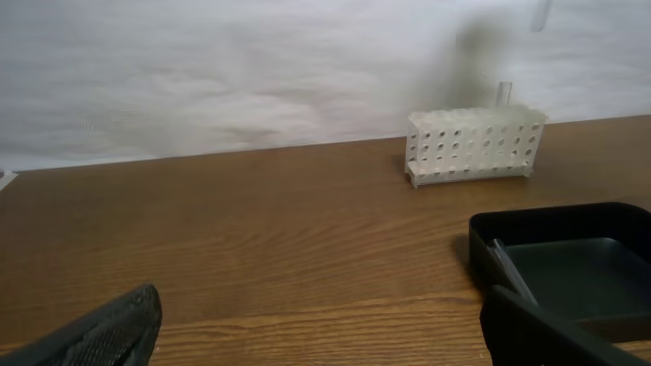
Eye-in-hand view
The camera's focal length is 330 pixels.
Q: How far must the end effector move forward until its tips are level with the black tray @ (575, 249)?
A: 8.9 inches
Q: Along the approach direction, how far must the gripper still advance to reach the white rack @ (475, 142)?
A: 14.9 inches
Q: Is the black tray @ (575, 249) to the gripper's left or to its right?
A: Right
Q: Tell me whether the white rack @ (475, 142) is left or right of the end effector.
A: Right
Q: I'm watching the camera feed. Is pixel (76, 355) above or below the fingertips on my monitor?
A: Below
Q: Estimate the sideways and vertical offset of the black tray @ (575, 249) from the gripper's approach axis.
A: 10.2 inches right / 5.6 inches down
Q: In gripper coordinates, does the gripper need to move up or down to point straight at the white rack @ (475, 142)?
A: Down
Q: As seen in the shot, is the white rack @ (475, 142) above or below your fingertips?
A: Above
